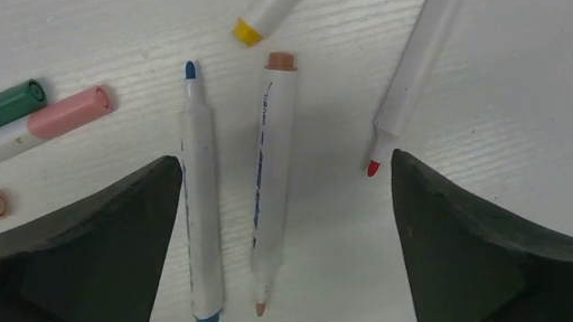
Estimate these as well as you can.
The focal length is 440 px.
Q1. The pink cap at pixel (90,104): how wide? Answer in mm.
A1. roughly 13 mm

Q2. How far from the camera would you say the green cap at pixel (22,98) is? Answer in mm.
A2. 174 mm, roughly.

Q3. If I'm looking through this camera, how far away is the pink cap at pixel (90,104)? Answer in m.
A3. It's 0.176 m away.

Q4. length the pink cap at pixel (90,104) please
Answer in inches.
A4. About 1.3 in.

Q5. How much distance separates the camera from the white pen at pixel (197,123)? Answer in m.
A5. Close to 0.183 m.

